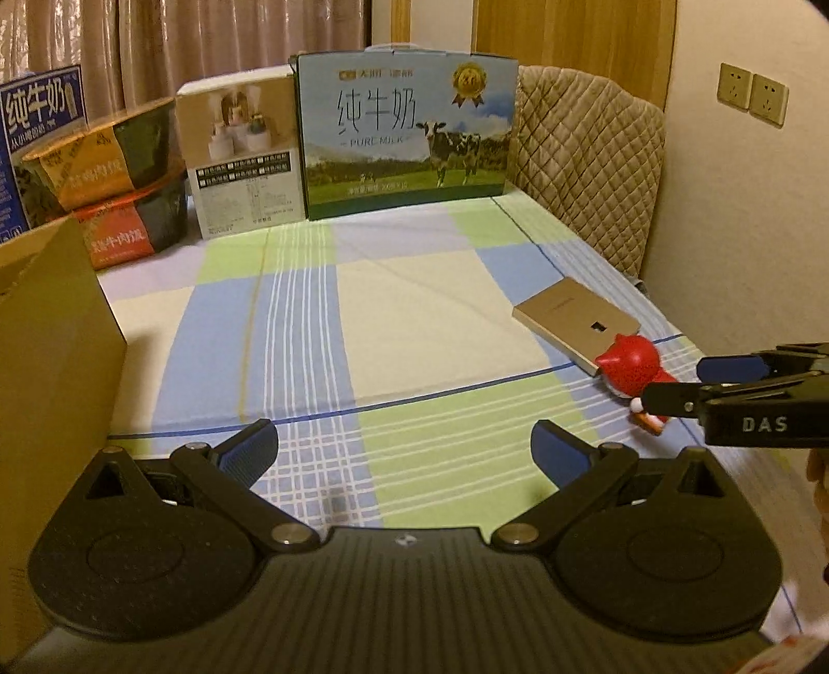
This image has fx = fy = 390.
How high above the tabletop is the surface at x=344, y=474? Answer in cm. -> 0.0 cm
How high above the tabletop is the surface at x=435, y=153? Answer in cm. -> 6.8 cm
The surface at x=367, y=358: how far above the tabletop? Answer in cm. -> 0.0 cm
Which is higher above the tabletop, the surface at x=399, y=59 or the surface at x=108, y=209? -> the surface at x=399, y=59
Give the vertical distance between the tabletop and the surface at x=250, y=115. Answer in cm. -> 13.8 cm
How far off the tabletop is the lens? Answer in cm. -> 19.8 cm
